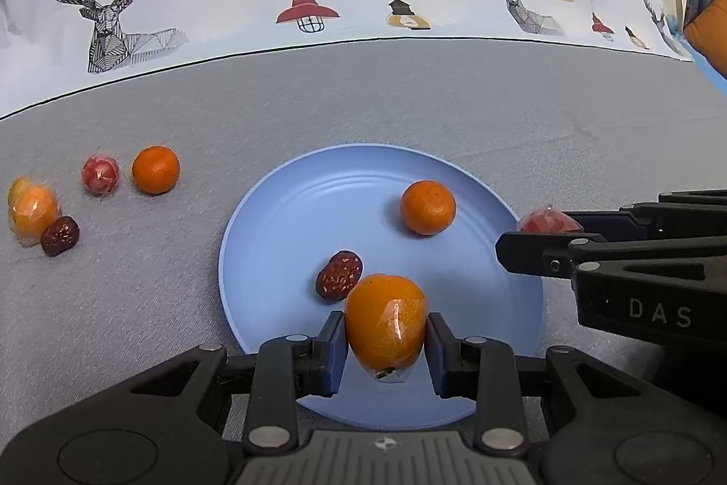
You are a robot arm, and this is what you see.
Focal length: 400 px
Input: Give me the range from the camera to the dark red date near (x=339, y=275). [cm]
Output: 22.7
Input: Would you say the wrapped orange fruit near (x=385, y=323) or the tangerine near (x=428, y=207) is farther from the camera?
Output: tangerine
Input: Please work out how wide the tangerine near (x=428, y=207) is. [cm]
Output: 3.9
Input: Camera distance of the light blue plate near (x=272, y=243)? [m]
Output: 0.245
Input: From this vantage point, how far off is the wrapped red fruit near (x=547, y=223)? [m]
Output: 0.175
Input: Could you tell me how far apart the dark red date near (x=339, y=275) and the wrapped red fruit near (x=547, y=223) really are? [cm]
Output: 11.8
